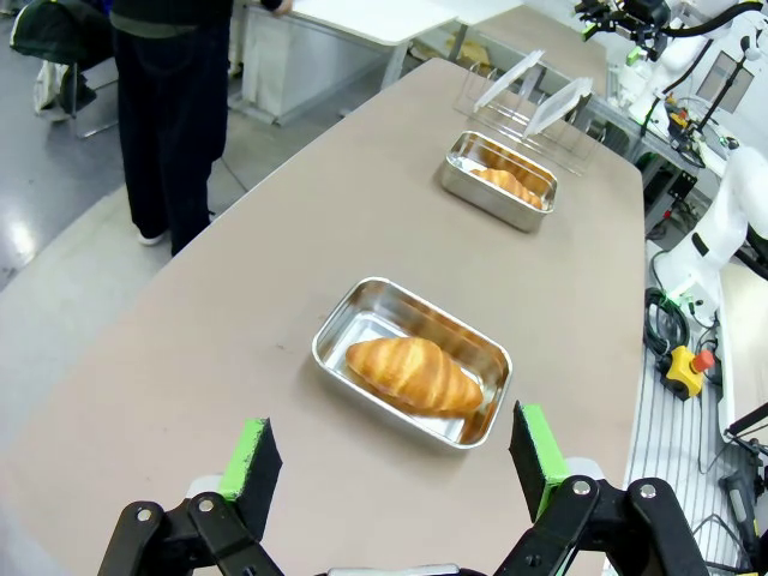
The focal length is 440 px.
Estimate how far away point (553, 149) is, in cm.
85.9
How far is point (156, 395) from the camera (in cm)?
38.0
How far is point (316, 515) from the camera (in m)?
0.355
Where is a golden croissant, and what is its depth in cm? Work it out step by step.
Position in the image: (406, 369)
Edges: (361, 343), (477, 406)
Size in the image = √((477 - 361)² + (406 - 343)²) = 132 px
Real size ≈ 13.8 cm
Distance from the camera = focal length · real size / size in the image = 440 · 13.8 / 132 = 46.0 cm
